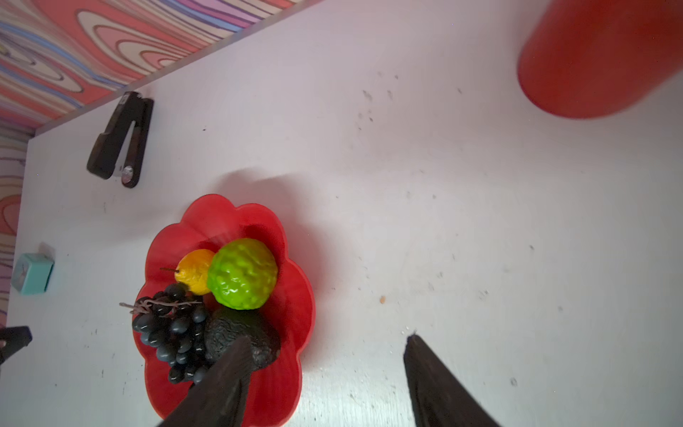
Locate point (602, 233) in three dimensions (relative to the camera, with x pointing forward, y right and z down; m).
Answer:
(0.204, 0.234, 0.016)

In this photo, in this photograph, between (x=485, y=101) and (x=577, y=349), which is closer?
(x=577, y=349)

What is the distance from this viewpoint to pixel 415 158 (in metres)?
0.265

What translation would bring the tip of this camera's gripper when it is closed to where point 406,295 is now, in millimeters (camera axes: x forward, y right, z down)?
(155, 83, 30)

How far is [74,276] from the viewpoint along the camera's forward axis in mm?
447

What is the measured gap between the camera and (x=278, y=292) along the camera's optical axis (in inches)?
11.56

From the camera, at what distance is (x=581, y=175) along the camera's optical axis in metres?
0.214

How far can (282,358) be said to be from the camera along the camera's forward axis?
270 millimetres

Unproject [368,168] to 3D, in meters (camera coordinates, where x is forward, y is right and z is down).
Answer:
(0.282, 0.047, -0.049)

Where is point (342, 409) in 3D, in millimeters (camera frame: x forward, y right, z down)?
(254, 15, 195)

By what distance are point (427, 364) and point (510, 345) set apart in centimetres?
20.5

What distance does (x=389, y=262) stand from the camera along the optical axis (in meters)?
0.259

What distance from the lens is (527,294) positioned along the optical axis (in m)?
0.216

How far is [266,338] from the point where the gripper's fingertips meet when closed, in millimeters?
187

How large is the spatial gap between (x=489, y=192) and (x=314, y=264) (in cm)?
19.9

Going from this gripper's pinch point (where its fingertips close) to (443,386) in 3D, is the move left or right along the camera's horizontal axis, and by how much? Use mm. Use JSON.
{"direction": "right", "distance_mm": 33}

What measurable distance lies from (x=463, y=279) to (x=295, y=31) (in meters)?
0.374

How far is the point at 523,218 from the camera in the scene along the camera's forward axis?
224mm

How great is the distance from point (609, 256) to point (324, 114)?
12.10 inches

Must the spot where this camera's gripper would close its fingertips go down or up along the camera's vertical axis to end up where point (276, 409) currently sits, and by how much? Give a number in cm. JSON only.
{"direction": "down", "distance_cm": 13.0}

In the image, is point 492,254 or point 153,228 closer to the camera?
point 492,254

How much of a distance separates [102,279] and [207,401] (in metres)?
0.511

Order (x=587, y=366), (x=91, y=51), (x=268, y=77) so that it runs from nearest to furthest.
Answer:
1. (x=587, y=366)
2. (x=268, y=77)
3. (x=91, y=51)

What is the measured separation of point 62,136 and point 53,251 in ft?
0.783

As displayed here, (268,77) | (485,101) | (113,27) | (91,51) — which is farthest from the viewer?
(91,51)

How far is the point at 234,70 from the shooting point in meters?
0.377

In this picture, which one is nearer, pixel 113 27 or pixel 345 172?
pixel 345 172
